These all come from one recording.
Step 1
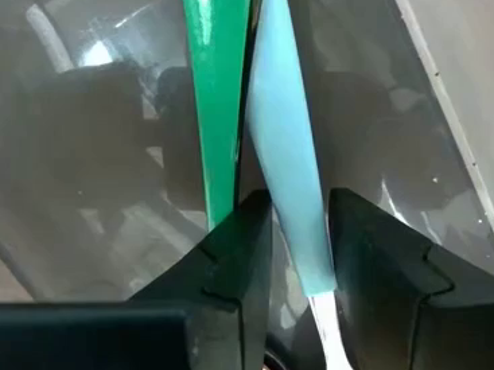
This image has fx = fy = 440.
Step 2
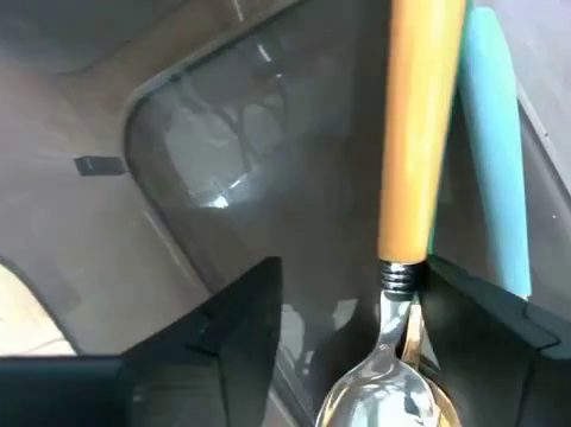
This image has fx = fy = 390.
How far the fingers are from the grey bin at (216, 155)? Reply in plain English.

59 millimeters away.

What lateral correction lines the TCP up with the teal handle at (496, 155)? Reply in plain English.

Something like 39 millimeters right.

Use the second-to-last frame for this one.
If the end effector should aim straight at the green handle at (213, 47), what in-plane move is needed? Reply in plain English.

You'd go 20 millimeters left and 44 millimeters up.

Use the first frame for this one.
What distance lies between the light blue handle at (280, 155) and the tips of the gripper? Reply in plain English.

Roughly 27 millimeters.

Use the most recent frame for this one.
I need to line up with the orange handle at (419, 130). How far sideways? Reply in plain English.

12 millimeters right, more or less.

